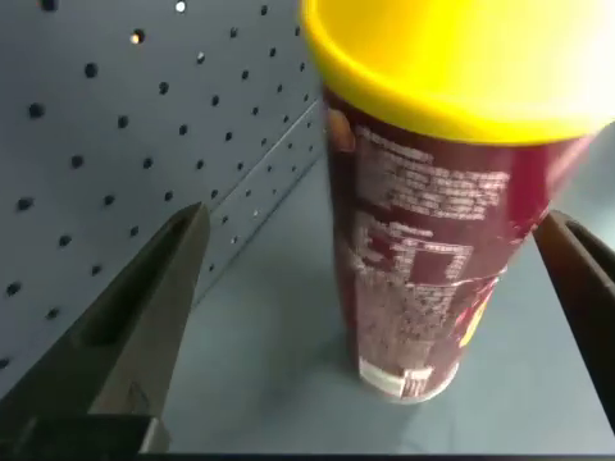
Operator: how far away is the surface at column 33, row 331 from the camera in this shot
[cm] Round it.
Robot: Around 18 centimetres
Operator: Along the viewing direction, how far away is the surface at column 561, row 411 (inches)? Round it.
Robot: Around 8 inches
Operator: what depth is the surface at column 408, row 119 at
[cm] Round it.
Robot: Around 7 centimetres
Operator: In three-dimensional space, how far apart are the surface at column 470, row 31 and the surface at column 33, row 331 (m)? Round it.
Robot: Around 0.20 metres
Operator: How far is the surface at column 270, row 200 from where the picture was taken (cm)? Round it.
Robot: Around 30 centimetres
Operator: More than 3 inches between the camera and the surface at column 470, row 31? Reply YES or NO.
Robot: NO
